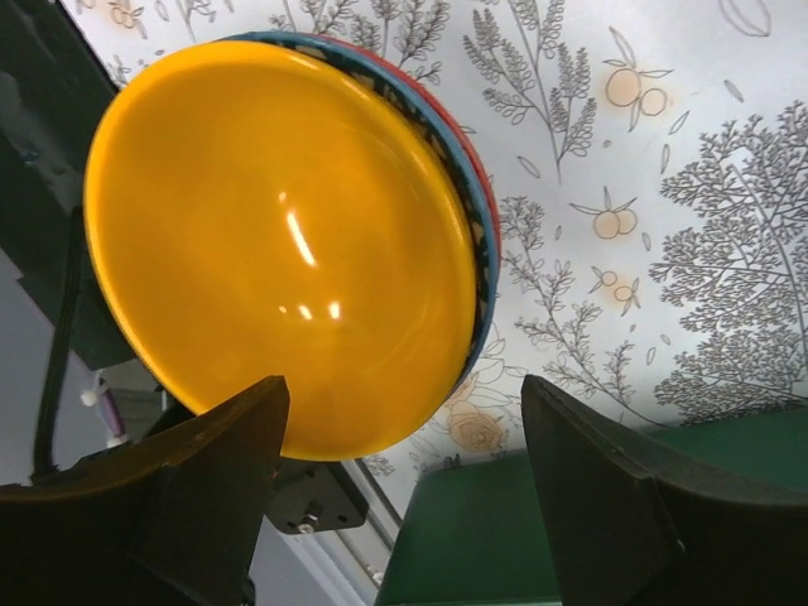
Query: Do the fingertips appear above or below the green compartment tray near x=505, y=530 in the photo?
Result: above
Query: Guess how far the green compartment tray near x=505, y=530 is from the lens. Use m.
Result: 0.209
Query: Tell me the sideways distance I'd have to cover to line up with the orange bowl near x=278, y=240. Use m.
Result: left: 0.041
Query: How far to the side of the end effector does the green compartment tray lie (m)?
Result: right: 0.044
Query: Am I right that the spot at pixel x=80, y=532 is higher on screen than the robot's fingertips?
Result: no
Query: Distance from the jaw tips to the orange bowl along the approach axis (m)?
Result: 0.041
